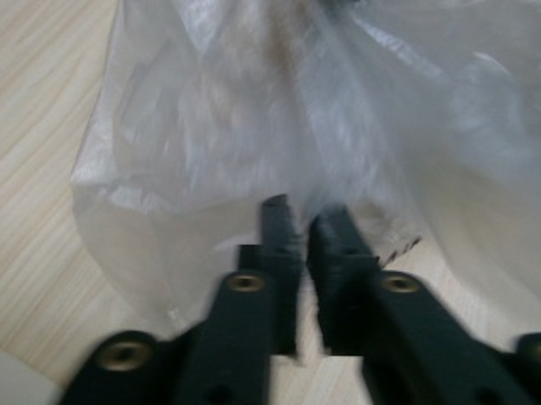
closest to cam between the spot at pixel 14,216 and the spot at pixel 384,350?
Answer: The spot at pixel 384,350
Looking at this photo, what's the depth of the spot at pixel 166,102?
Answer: 21.3 cm
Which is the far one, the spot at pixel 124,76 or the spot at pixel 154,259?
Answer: The spot at pixel 124,76
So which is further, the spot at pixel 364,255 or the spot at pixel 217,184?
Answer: The spot at pixel 217,184
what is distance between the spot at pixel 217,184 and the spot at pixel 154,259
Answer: 5.5 cm
